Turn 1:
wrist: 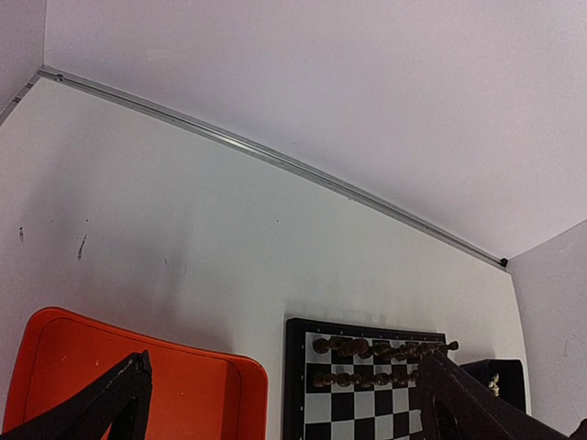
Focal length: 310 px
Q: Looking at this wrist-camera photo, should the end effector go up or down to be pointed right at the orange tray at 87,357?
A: down
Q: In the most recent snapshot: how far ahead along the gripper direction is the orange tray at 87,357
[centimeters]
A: 7
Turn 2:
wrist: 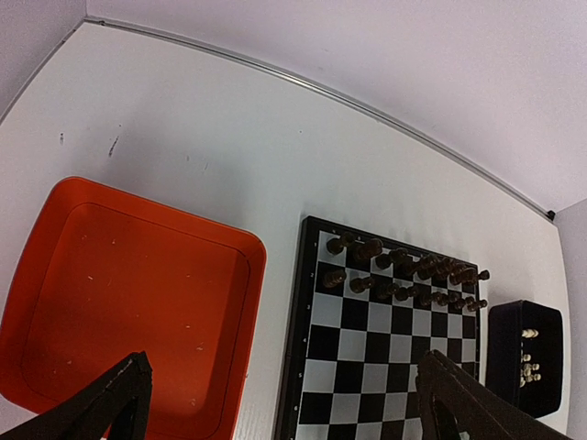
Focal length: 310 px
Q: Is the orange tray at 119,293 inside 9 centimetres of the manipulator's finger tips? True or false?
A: false
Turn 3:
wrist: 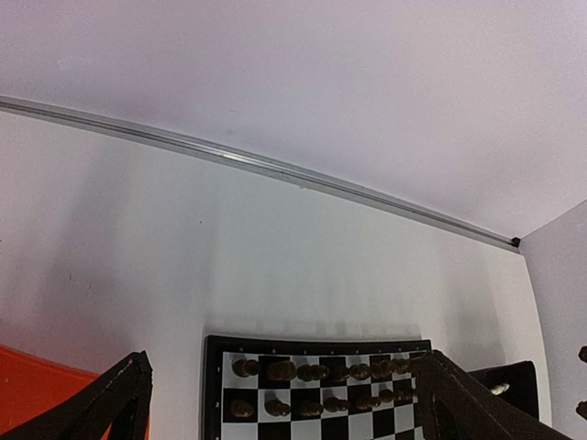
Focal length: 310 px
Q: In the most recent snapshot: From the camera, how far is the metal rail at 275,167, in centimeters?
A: 42
